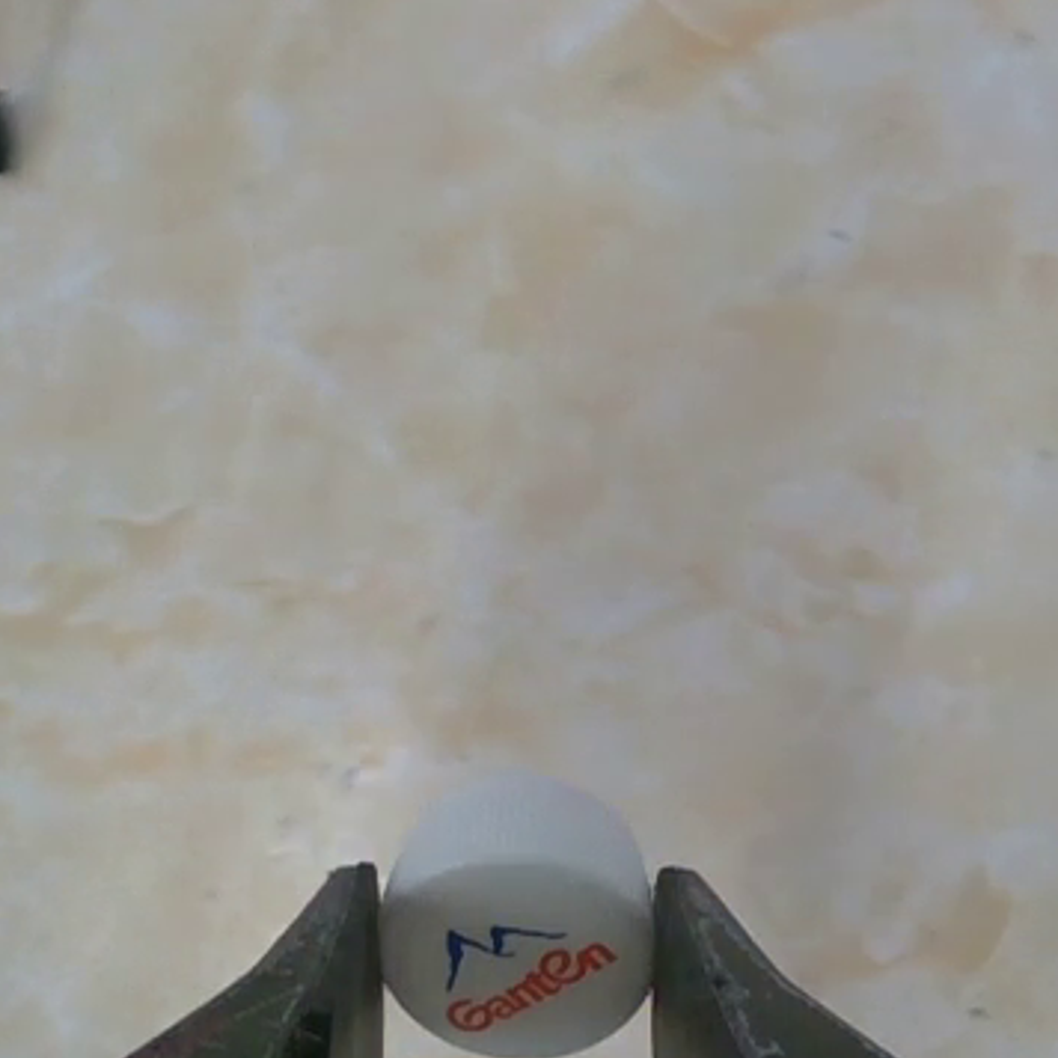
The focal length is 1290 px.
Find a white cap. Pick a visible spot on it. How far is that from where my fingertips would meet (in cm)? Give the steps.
Where the fingertips would meet: pixel (528, 891), depth ≈ 14.9 cm
White cap: pixel (512, 925), depth ≈ 12.1 cm
Ahead = object depth − fingertip depth = 12.1 − 14.9 = -2.8 cm
Right of the fingertips ≈ -0.1 cm
Down from the fingertips ≈ -0.1 cm
Distance = √(ahead² + right² + down²) = √((-2.8)² + (-0.1)² + (-0.1)²) = 2.8 cm
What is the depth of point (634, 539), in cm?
28.3
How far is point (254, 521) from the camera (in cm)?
31.4
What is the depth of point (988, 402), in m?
0.262
